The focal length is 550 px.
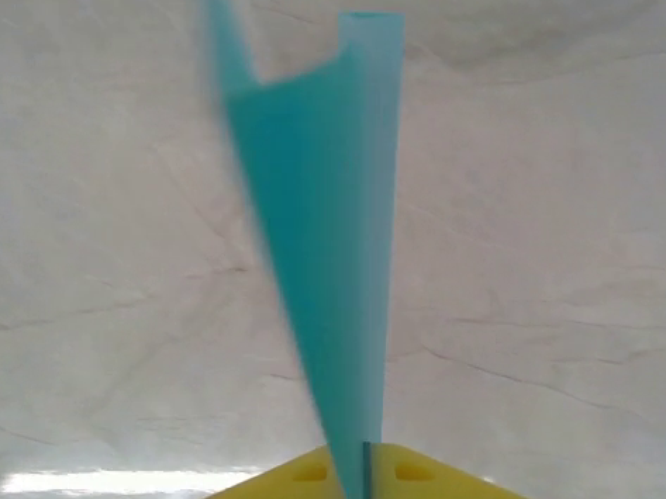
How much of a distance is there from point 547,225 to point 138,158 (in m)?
0.168

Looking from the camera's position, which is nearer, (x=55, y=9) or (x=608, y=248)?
(x=55, y=9)

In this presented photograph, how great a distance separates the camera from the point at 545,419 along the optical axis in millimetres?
237

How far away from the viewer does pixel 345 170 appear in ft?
0.764

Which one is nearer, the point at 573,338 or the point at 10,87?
the point at 10,87

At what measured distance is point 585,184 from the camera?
229 mm

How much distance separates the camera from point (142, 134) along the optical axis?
0.218m

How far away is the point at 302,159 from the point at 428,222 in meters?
0.058

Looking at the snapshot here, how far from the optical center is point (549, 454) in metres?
0.239

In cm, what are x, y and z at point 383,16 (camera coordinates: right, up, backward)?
(2.0, 9.2, -21.9)

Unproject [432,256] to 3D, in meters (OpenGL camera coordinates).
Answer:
(0.041, -0.003, -0.228)

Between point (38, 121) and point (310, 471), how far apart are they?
0.193 m

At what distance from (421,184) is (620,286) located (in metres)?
0.098

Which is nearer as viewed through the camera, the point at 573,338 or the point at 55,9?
the point at 55,9

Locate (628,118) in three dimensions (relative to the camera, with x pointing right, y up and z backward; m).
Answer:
(0.124, 0.055, -0.227)

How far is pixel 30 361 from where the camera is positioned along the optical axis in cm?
22.3

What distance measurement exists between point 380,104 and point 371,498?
18.3cm

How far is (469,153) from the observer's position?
22.5 cm

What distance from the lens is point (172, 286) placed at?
0.733 ft

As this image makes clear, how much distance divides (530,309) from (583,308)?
0.079 ft

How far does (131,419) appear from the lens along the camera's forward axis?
22.7 cm
